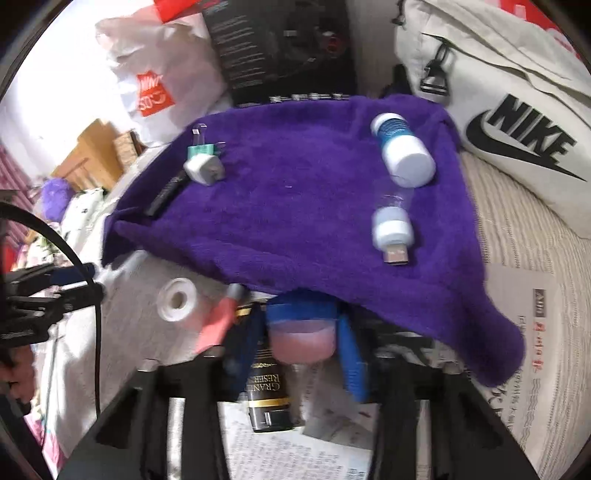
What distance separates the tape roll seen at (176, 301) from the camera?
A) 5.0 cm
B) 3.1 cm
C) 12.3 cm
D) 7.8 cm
C) 12.3 cm
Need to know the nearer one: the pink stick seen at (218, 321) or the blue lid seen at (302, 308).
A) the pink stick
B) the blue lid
B) the blue lid
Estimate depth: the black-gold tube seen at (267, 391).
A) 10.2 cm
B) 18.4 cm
A) 10.2 cm
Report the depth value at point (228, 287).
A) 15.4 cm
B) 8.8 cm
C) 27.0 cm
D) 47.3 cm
A) 15.4 cm
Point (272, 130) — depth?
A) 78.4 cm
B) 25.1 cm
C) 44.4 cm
B) 25.1 cm
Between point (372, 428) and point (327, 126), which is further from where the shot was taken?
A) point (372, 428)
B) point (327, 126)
B) point (327, 126)
